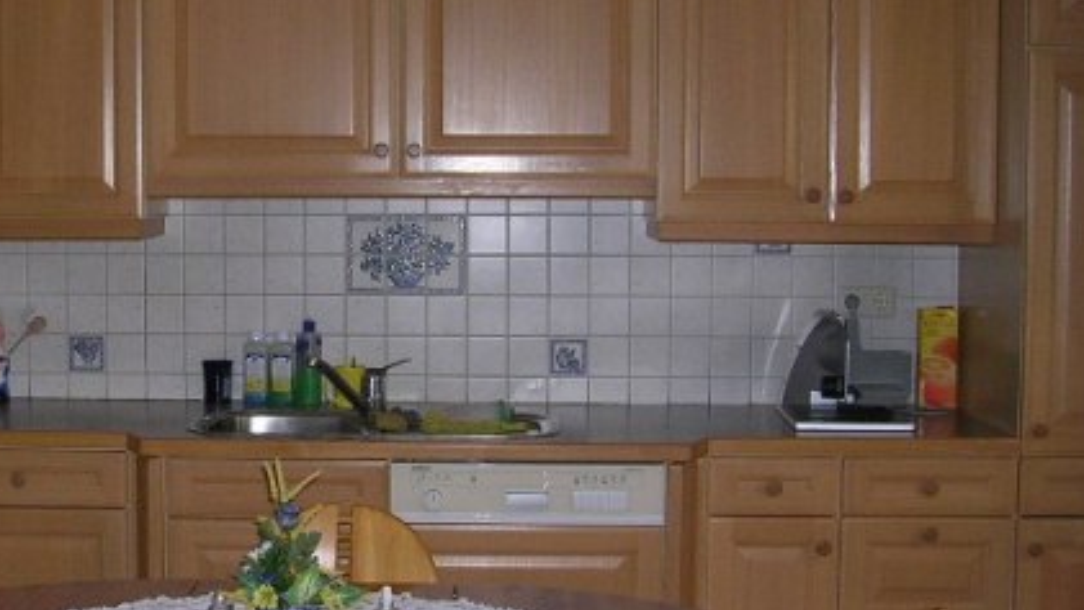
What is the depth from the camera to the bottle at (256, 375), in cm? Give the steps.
Opposite edges: (255, 333), (254, 408)
True size across the view ~ 19.2 cm
Size in the image = sqrt((255 - 254)**2 + (408 - 333)**2) = 75 px
Focal length ~ 1810 px
Depth = focal length * true size / size in the image = 1810 * 19.2 / 75 = 463.4 cm
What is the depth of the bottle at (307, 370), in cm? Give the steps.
Opposite edges: (307, 318), (306, 410)
True size across the view ~ 23.0 cm
Size in the image = sqrt((307 - 306)**2 + (410 - 318)**2) = 92 px
Depth = focal length * true size / size in the image = 1810 * 23.0 / 92 = 452.5 cm
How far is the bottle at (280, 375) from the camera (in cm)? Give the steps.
Opposite edges: (280, 333), (280, 407)
True size across the view ~ 18.9 cm
Size in the image = 407 - 333 = 74 px
Depth = focal length * true size / size in the image = 1810 * 18.9 / 74 = 462.3 cm
